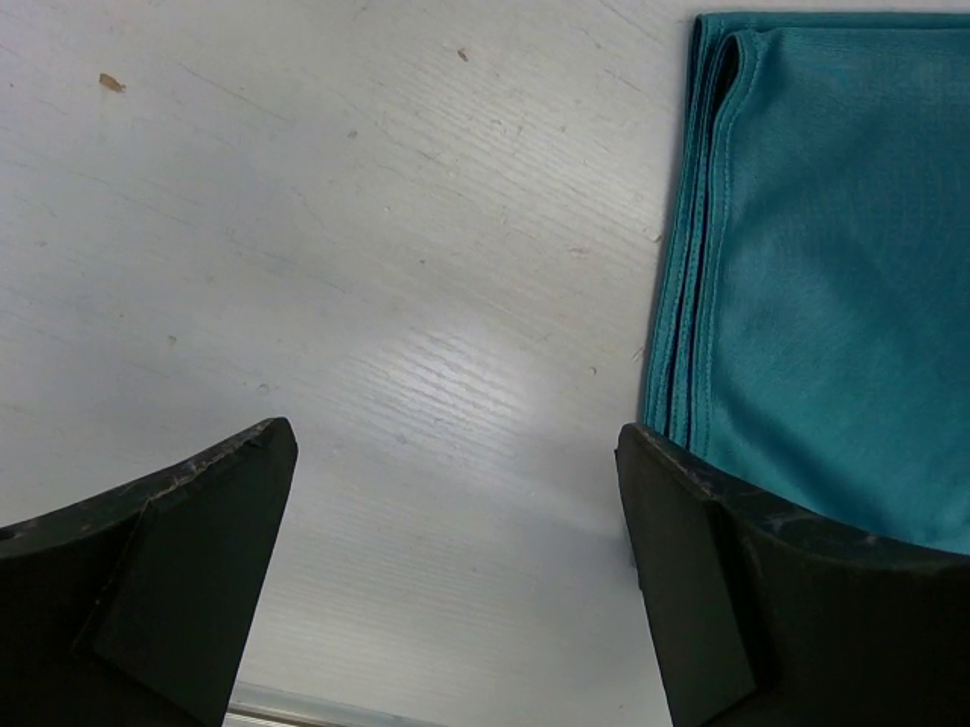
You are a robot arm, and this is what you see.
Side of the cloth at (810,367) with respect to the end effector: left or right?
right

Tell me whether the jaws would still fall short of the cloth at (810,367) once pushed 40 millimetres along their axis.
yep

